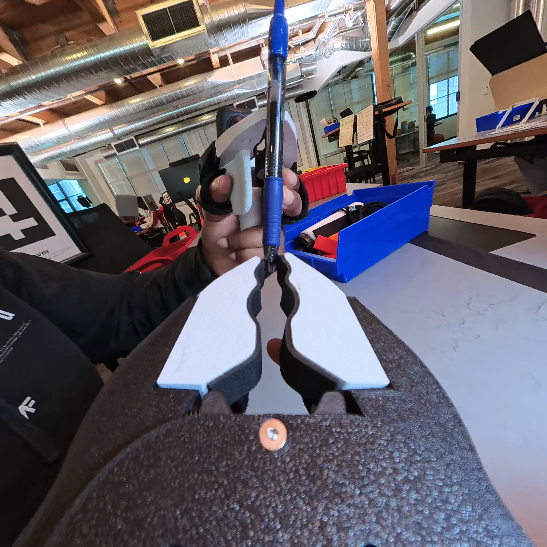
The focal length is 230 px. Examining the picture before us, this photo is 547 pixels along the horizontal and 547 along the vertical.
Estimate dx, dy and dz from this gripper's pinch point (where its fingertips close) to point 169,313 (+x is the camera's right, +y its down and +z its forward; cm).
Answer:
(-15.3, 6.7, 19.4)

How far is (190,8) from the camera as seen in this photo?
259.8 cm

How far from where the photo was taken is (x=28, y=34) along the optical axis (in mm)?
2931

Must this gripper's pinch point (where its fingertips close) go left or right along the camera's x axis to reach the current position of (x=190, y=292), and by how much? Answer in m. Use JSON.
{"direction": "left", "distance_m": 0.115}

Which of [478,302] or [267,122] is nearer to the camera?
[267,122]

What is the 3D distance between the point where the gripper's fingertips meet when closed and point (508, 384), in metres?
0.23

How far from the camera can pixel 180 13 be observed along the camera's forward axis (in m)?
2.60

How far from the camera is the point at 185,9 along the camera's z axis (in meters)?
2.60

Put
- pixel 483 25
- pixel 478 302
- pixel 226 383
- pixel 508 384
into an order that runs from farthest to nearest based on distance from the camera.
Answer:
pixel 483 25 → pixel 478 302 → pixel 508 384 → pixel 226 383

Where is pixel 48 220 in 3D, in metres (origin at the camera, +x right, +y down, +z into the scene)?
(-0.595, -0.142, 0.608)

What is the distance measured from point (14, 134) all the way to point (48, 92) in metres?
2.54

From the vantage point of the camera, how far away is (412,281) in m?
0.36

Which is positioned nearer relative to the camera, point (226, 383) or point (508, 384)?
point (226, 383)

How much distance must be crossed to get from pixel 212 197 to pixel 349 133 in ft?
10.56

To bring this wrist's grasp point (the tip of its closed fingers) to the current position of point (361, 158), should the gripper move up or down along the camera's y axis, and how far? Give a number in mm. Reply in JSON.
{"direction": "up", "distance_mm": 1848}

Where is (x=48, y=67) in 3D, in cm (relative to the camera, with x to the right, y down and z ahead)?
(-260.3, -238.1, 265.9)

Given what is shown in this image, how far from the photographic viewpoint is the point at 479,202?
60.02 inches

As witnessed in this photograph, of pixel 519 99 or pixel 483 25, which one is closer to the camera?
pixel 519 99

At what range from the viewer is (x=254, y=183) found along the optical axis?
0.751 ft

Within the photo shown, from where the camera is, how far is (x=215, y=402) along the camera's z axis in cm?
5.8

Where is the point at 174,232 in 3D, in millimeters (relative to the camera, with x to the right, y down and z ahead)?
(-529, -222, 1230)

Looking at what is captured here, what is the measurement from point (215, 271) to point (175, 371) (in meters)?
0.22

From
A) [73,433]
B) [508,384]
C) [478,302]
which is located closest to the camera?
[508,384]

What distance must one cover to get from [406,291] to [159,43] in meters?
3.84

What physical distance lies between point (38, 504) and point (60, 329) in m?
0.19

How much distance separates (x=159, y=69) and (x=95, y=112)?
1.68 meters

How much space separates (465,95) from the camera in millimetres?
3789
